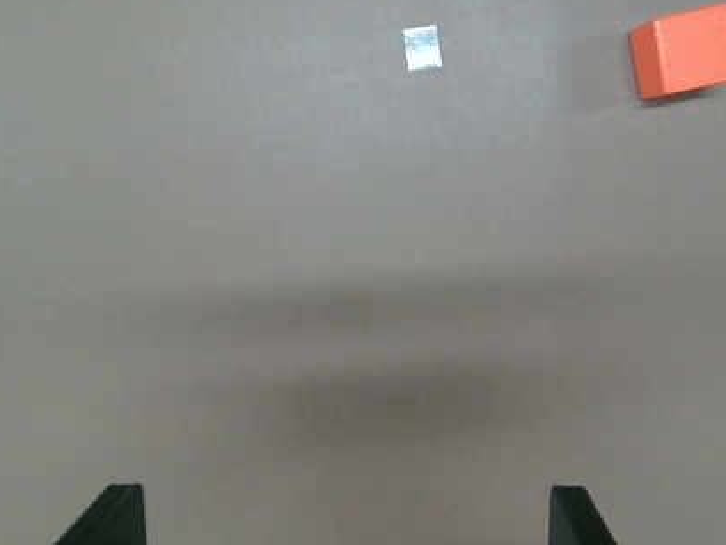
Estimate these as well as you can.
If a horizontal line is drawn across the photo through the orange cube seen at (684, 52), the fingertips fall below it.
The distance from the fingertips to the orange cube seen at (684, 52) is 39 cm.
